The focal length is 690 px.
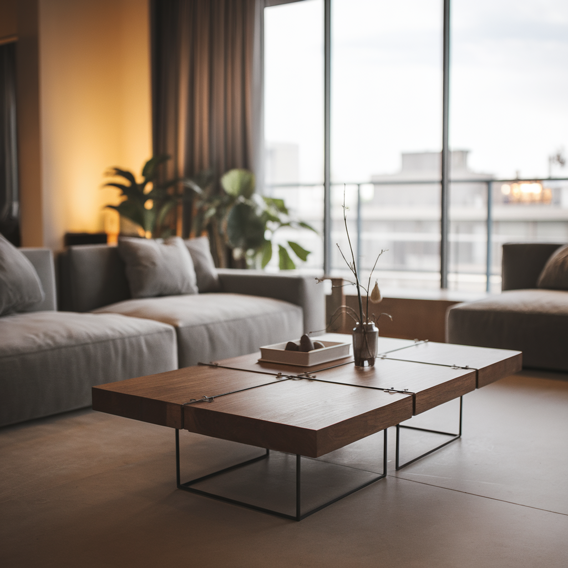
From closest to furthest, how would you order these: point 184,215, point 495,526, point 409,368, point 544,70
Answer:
point 495,526
point 409,368
point 544,70
point 184,215

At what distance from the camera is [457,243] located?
5.46m

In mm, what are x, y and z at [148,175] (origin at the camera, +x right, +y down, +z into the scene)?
(-1091, -873, 5574)

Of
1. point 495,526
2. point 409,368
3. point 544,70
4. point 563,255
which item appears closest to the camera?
point 495,526

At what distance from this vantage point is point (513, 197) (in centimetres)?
529

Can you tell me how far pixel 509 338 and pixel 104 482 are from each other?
7.65 feet

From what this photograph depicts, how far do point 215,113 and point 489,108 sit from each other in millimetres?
2215

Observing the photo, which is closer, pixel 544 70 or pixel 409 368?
pixel 409 368

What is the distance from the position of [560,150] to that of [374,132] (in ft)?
4.68

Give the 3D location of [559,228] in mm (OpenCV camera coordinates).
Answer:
(2117, -424, 5324)

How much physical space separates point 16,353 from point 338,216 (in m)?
3.81

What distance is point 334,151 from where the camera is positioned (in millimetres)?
5641

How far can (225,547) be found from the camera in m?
1.64

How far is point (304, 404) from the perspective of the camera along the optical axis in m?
1.83

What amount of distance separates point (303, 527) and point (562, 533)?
2.09 feet

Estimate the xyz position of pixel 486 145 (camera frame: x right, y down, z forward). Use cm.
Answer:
(151, -104, 518)

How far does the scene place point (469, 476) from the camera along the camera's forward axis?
2.11 metres

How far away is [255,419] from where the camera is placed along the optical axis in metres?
1.68

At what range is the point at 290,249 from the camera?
19.1ft

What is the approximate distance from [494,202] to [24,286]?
11.9 feet

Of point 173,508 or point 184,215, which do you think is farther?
point 184,215

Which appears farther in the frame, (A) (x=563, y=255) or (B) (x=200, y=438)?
(A) (x=563, y=255)

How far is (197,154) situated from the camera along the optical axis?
593 cm
